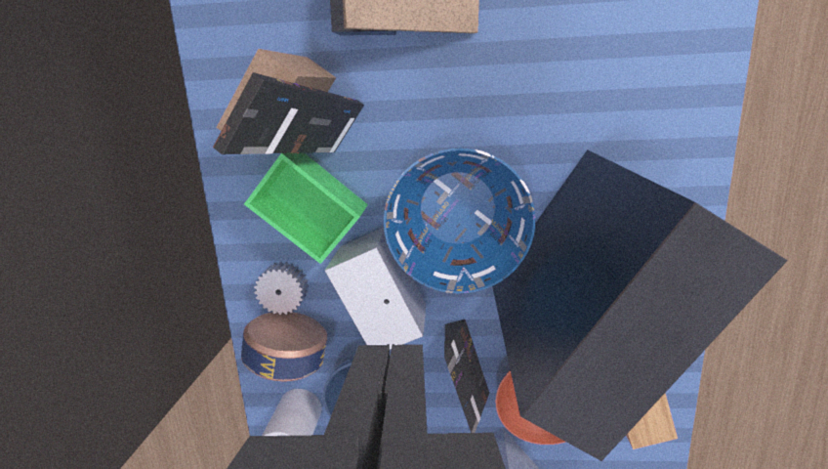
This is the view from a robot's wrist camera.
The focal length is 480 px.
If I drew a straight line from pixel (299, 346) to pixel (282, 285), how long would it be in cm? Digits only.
6.9
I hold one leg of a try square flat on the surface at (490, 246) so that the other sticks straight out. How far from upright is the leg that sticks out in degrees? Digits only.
57
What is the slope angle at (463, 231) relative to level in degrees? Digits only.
0
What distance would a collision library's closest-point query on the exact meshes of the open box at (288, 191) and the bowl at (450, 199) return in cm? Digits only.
2.8
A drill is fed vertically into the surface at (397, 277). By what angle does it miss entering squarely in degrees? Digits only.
89
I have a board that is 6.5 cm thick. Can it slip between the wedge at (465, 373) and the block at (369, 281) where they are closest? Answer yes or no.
No
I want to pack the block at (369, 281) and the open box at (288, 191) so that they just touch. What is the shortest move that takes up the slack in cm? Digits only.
0.6
